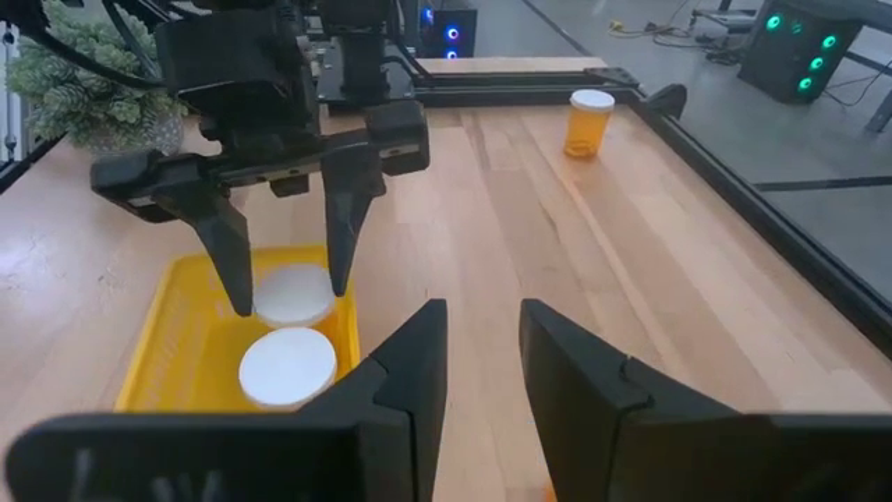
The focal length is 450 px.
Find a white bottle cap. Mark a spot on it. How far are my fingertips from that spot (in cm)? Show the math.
Where the fingertips would meet: pixel (488, 326), depth ≈ 10.9 cm
White bottle cap: pixel (590, 99), depth ≈ 48.1 cm
Forward = object depth - fingertip depth = 48.1 - 10.9 = 37.2 cm
Right of the fingertips ≈ 14.5 cm
Down from the fingertips ≈ -17.7 cm
Distance = √(forward² + right² + down²) = √(37.2² + 14.5² + (-17.7)²) = 43.7 cm
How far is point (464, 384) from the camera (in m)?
0.286
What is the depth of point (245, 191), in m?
0.437
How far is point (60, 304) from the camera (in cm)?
32.3
